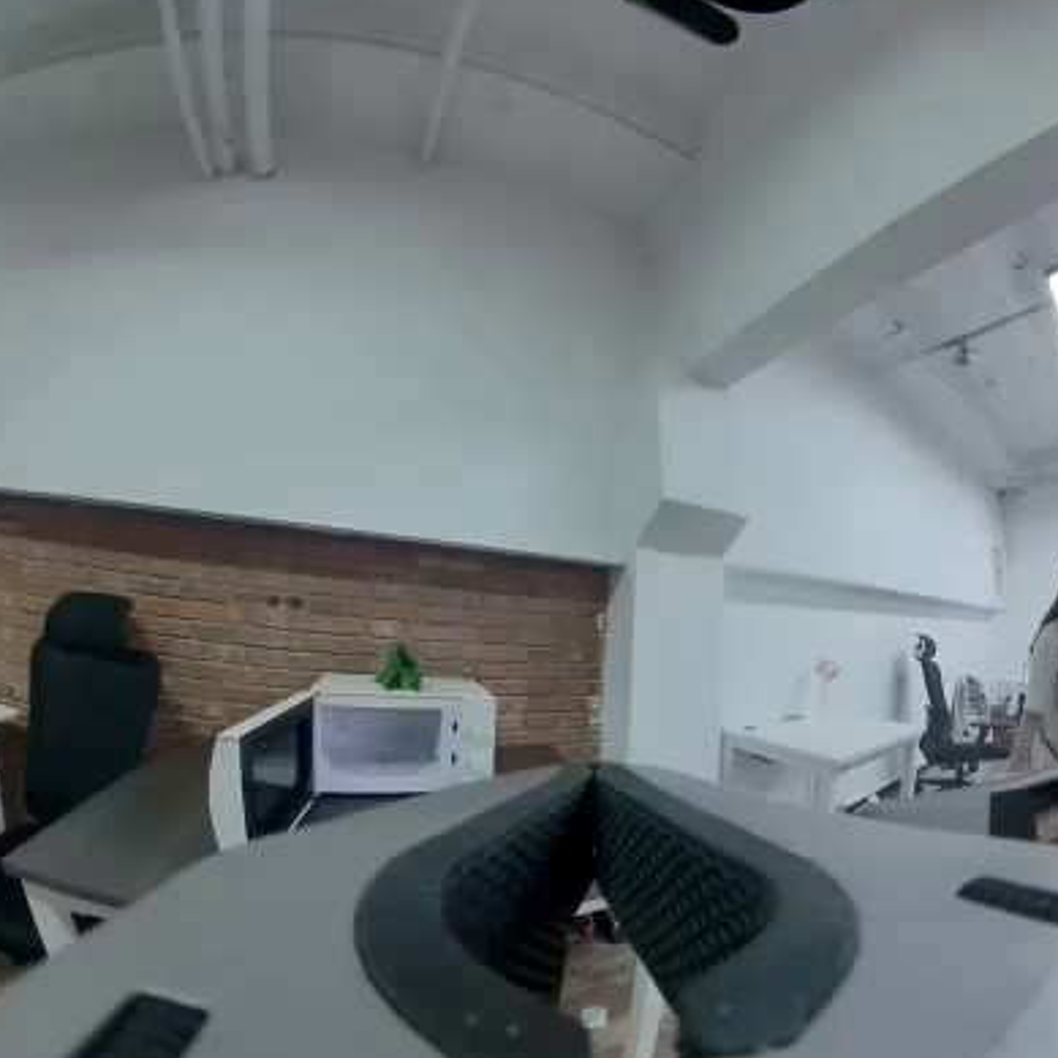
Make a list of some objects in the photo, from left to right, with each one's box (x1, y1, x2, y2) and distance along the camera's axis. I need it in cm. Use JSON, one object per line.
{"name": "white microwave", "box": [209, 675, 495, 849], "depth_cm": 89.7}
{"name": "green plant", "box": [378, 642, 424, 691], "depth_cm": 93.2}
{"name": "white desk", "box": [721, 710, 922, 810], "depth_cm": 122.4}

